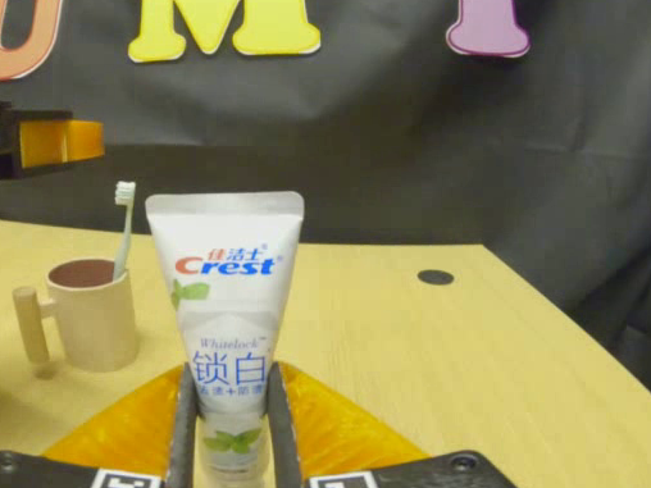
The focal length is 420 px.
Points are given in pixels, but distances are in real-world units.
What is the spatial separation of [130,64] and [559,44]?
2.637 ft

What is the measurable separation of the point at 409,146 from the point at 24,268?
67.9 cm

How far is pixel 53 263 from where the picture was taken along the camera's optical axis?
54.8cm

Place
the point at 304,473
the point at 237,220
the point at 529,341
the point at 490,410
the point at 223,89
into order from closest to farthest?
the point at 304,473 → the point at 237,220 → the point at 490,410 → the point at 529,341 → the point at 223,89

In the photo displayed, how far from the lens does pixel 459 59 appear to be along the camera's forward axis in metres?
0.599

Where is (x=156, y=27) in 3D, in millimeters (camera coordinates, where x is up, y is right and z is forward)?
(447, -295, 598)

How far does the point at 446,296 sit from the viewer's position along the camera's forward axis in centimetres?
56.3

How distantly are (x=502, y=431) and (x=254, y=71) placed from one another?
2.229ft

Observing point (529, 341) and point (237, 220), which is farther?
point (529, 341)

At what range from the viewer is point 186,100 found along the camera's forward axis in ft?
2.112

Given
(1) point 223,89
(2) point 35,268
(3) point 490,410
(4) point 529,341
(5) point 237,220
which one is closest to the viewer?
(5) point 237,220

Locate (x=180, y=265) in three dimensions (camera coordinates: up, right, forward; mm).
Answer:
(-7, -39, 105)

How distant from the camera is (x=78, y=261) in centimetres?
35.3

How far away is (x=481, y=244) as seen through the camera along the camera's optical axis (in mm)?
757

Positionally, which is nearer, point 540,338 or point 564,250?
point 540,338

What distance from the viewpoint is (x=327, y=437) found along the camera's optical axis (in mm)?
98

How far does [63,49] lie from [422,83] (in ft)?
2.292

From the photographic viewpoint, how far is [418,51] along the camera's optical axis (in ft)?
1.966

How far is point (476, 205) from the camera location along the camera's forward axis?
2.367 ft

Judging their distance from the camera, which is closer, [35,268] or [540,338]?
[540,338]

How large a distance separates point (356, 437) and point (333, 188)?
636mm

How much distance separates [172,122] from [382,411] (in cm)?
61.5

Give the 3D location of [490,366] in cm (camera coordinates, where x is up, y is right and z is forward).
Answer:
(-15.4, 18.2, 39.8)
